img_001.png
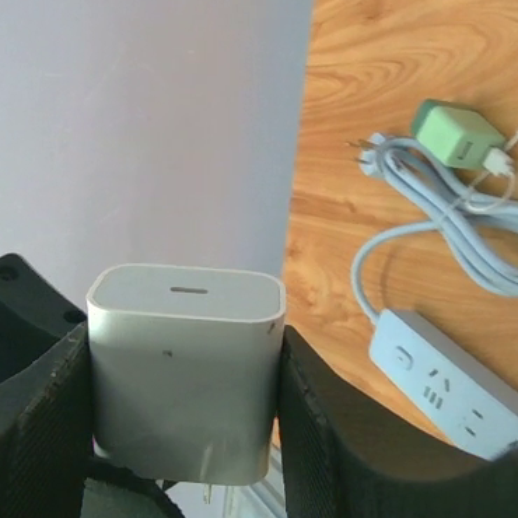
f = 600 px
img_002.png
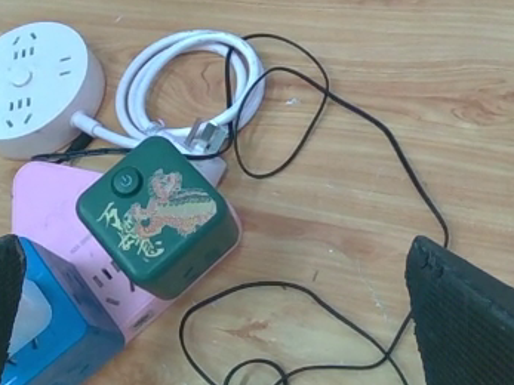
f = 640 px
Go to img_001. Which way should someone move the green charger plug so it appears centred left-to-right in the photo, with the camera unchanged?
left
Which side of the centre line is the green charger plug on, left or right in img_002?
left
